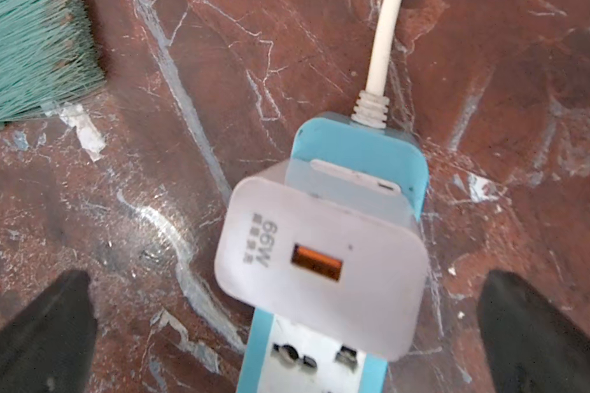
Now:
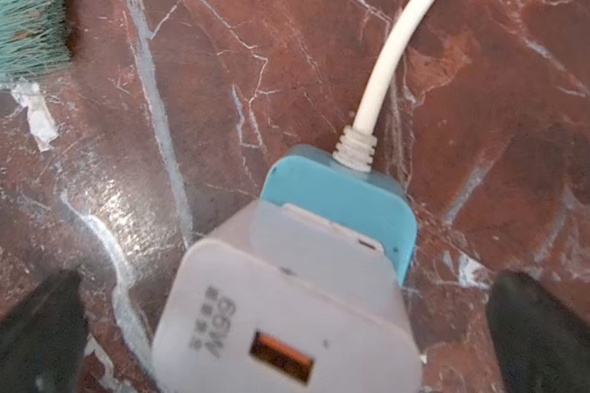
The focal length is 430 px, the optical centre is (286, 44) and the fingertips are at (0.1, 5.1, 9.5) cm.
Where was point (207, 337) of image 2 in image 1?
[257, 253]
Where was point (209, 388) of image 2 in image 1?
[263, 291]
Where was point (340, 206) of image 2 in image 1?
[359, 157]
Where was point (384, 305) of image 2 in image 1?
[399, 221]
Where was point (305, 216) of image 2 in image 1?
[330, 168]
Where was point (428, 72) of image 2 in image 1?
[413, 23]
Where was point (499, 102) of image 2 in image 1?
[479, 35]
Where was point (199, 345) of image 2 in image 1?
[251, 259]
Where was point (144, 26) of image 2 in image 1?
[162, 36]
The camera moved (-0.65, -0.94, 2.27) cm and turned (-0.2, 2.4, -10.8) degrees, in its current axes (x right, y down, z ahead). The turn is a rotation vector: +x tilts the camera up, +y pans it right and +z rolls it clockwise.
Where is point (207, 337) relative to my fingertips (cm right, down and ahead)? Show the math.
Match in image 1: (257, 253)
Lens distortion: small
Without the rotation = (257, 253) rotated by (0.2, -2.4, 10.8) degrees = (200, 241)
Parallax in y = 241 - 337 = -96 px
Pixels from centre = 241 - 44 = 197 px
Depth = (focal length * move down - pixels from centre * move ahead) / parallax = (430 * (-0.94) - 197 * 2.27) / (-96) = (-404.2 - 447.19) / (-96) = -851.39 / (-96) = 8.9 cm
Right of the camera ≈ -1.6 cm
Down from the camera ≈ 5.7 cm
From the fingertips = (right, down, depth) - fingertips = (-1.6, 5.7, 8.9) - (0.1, 5.1, 9.5) = (-1.7, 0.6, -0.6) cm
If I closed now, would that point be between the fingertips? yes
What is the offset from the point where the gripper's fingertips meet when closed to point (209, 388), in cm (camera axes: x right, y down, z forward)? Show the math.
Match in image 1: (263, 291)
Lens distortion: small
Without the rotation = (263, 291) rotated by (0.2, -2.4, 10.8) degrees = (199, 280)
Parallax in y = 280 - 388 = -108 px
Pixels from centre = 280 - 44 = 236 px
Depth = (focal length * move down - pixels from centre * move ahead) / parallax = (430 * (-0.94) - 236 * 2.27) / (-108) = (-404.2 - 535.72) / (-108) = -939.92 / (-108) = 8.7 cm
Right of the camera ≈ -1.6 cm
Down from the camera ≈ 6.5 cm
From the fingertips = (right, down, depth) - fingertips = (-1.6, 6.5, 8.7) - (0.1, 5.1, 9.5) = (-1.7, 1.4, -0.8) cm
If I closed now, would that point be between the fingertips? yes
